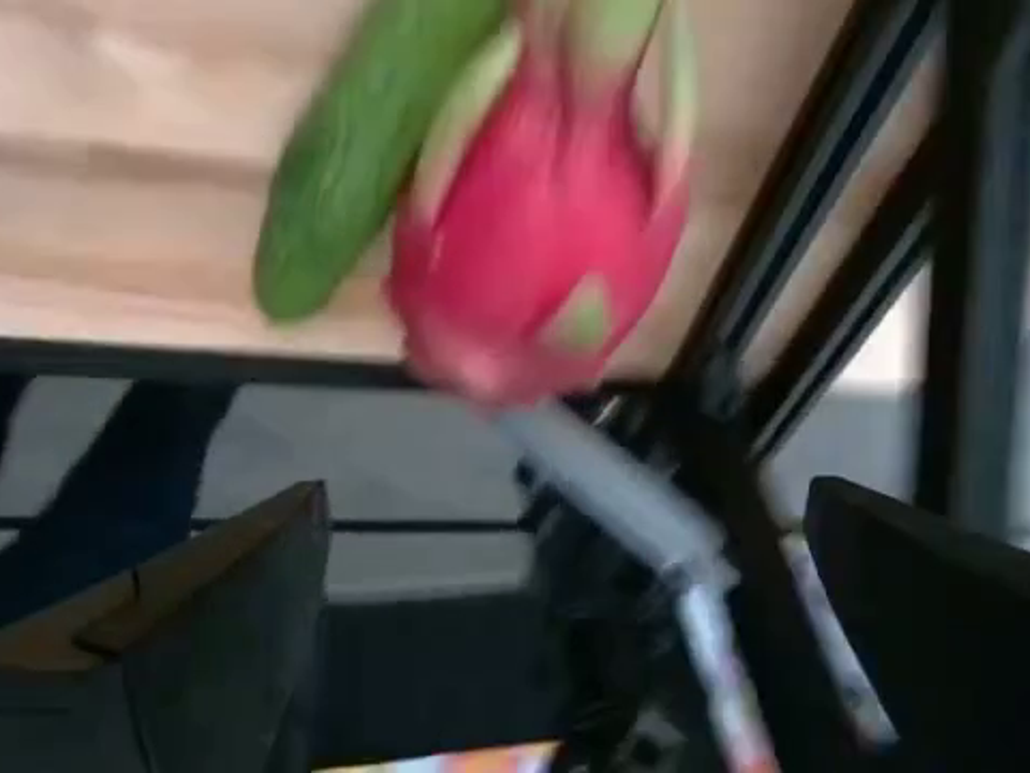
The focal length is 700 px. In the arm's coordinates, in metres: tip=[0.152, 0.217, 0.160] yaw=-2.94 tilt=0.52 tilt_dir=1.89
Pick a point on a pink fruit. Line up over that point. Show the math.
Pink fruit: at (539, 217)
Spot straight below the gripper: (525, 117)
Offset right in the image ≈ 0.003 m
Offset up in the image ≈ -0.024 m
Image right, in the arm's axes = (cos(yaw), sin(yaw)) = (cos(-2.94), sin(-2.94)) = (-0.980, -0.200)
Image up, in the arm's axes = (-sin(yaw), cos(yaw)) = (0.200, -0.980)
Move = offset right × image right + offset up × image up = 0.003 × (-0.980, -0.200) + (-0.024) × (0.200, -0.980) = (-0.008, 0.023) m
Target = tip + move = (0.152, 0.217) + (-0.008, 0.023) = (0.144, 0.240) m
Length of the move = √((-0.008)² + 0.023²) = 0.024 m
Lined up before the move (within 0.02 m)? 0.024 ≥ 0.02, so no
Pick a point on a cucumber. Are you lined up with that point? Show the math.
Cucumber: at (340, 179)
Spot straight below the gripper: (525, 117)
Offset right in the image ≈ -0.056 m
Offset up in the image ≈ -0.029 m
Image right, in the arm's axes = (cos(yaw), sin(yaw)) = (cos(-2.94), sin(-2.94)) = (-0.980, -0.200)
Image up, in the arm's axes = (-sin(yaw), cos(yaw)) = (0.200, -0.980)
Move = offset right × image right + offset up × image up = -0.056 × (-0.980, -0.200) + (-0.029) × (0.200, -0.980) = (0.049, 0.040) m
Target = tip + move = (0.152, 0.217) + (0.049, 0.040) = (0.201, 0.257) m
Length of the move = √(0.049² + 0.040²) = 0.063 m
Lined up (within 0.02 m)? 0.063 ≥ 0.02, so no
